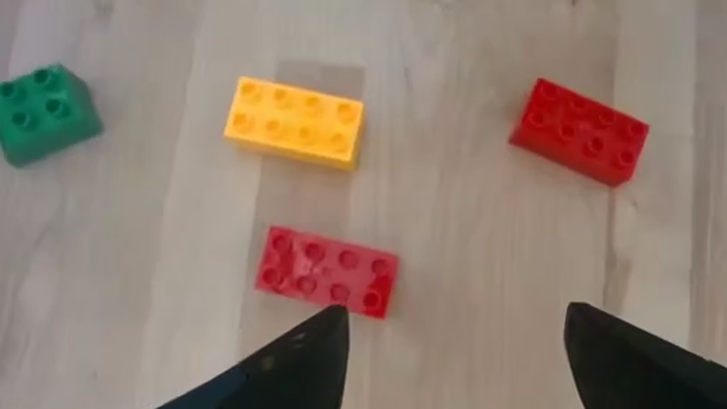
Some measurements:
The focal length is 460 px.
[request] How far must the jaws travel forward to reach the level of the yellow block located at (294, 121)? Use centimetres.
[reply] About 13.5 cm, forward only.
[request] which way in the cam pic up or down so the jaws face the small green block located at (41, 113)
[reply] The answer is up.
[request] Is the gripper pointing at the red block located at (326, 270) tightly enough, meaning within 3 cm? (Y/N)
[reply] N.
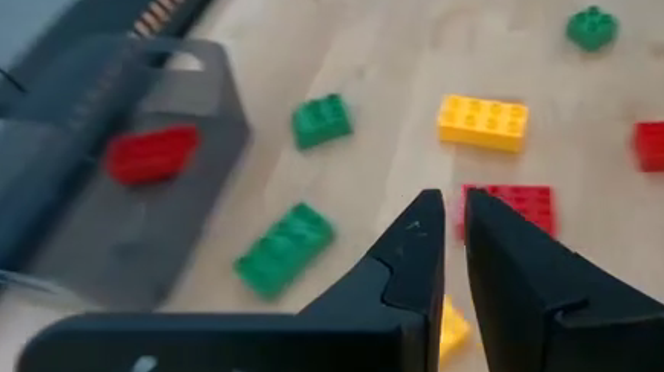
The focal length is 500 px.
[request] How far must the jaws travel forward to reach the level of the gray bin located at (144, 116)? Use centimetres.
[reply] About 32.3 cm, forward only.
